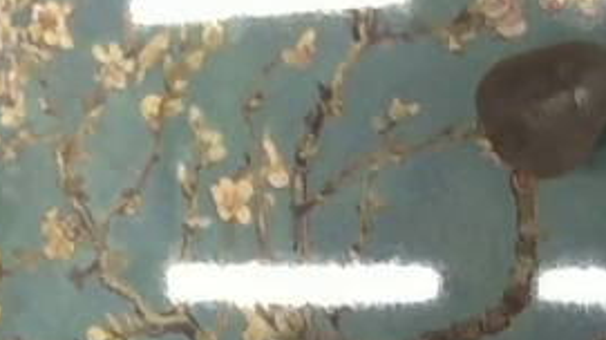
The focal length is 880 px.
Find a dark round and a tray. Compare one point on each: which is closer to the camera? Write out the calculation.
Dark round: pixel (546, 104), depth ≈ 20.0 cm
Tray: pixel (99, 88), depth ≈ 27.8 cm
Depths: 20.0 < 27.8
Closer to the camera: dark round
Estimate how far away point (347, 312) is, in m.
0.264
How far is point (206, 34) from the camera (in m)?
0.258
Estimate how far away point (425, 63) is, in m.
0.235
